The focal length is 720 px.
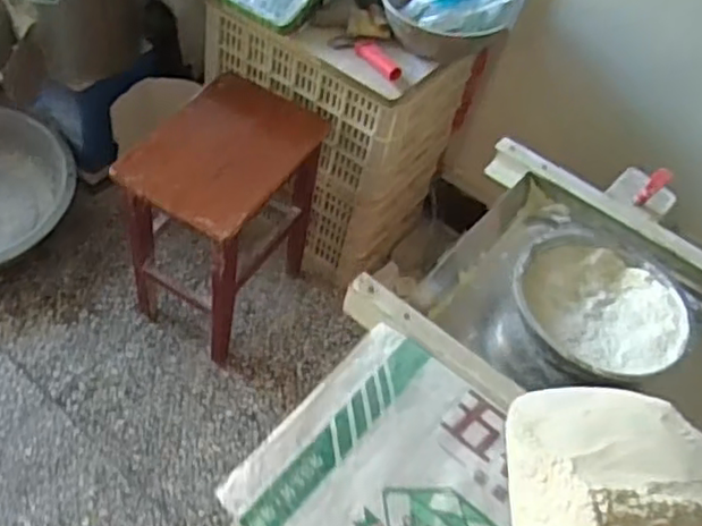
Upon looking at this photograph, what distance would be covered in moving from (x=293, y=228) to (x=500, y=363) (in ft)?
2.26

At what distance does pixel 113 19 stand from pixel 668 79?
1.24m

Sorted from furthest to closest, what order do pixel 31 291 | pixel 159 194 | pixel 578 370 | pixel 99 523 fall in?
pixel 31 291
pixel 99 523
pixel 159 194
pixel 578 370

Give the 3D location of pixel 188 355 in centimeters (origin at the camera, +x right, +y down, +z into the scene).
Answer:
(-37.3, 21.0, 160.3)

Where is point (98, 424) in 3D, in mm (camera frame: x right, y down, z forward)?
(-537, 342, 1464)

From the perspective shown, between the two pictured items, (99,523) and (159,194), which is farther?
(99,523)

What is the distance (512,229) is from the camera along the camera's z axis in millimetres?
1270

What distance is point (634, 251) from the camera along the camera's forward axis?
1219mm

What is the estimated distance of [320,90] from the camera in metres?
1.41

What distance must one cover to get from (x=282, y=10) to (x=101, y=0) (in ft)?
1.56

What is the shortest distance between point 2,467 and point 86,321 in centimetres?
35.7

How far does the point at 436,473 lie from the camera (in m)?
0.92

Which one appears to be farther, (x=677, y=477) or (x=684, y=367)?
(x=684, y=367)

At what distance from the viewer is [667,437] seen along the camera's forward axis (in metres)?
0.53

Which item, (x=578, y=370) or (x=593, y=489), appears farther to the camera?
(x=578, y=370)

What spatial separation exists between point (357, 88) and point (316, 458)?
27.86 inches

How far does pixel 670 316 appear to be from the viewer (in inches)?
43.55

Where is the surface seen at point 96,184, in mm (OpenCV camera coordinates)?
(-644, -199, 1737)

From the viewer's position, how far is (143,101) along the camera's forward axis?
1.71m

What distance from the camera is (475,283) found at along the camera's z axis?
1.18 meters

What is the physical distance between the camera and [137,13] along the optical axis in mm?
1593

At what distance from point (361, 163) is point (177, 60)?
2.261ft

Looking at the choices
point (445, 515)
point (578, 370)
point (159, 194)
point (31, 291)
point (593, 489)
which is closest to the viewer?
point (593, 489)
